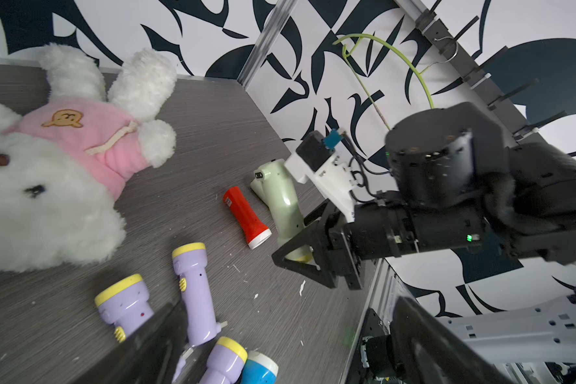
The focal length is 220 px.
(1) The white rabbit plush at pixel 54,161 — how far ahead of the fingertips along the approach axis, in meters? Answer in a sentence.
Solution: For the fingertips to be even with the white rabbit plush at pixel 54,161, the arm must advance 0.136 m.
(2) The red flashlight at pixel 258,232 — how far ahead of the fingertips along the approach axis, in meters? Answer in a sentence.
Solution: For the fingertips to be even with the red flashlight at pixel 258,232, the arm must advance 0.266 m.
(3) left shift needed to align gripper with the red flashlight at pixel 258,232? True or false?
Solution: True.
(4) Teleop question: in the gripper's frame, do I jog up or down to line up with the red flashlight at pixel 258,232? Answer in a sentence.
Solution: In gripper coordinates, pointing straight at the red flashlight at pixel 258,232 requires the gripper to move down.
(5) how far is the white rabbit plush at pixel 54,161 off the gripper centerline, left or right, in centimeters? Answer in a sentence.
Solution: The left-right offset of the white rabbit plush at pixel 54,161 with respect to the end effector is 22.4 cm left.
